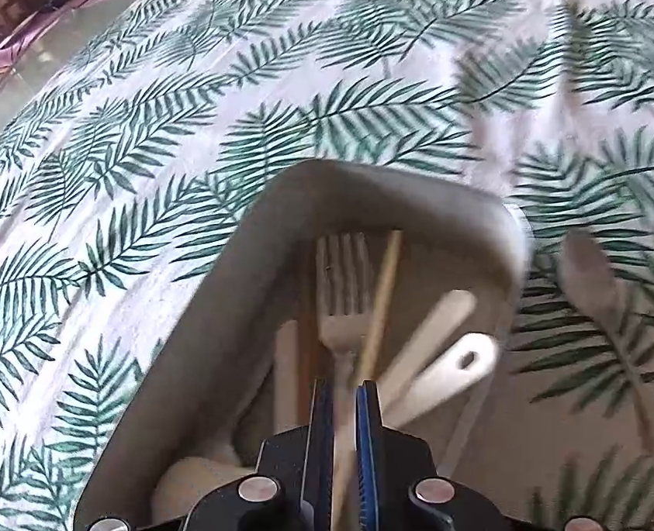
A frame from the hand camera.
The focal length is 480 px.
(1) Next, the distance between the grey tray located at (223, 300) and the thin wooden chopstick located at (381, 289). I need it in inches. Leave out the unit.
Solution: 2.8
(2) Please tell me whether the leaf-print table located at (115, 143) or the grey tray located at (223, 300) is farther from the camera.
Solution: leaf-print table
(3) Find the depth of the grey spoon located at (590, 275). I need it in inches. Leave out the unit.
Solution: 7.9
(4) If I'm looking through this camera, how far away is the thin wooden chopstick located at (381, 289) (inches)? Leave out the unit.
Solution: 8.7
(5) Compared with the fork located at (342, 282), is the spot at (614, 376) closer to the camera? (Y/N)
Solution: Y.
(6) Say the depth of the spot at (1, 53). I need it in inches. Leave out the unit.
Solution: 44.1
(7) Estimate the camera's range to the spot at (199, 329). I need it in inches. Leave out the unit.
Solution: 7.7
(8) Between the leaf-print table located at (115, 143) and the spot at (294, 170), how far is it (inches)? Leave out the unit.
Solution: 9.6
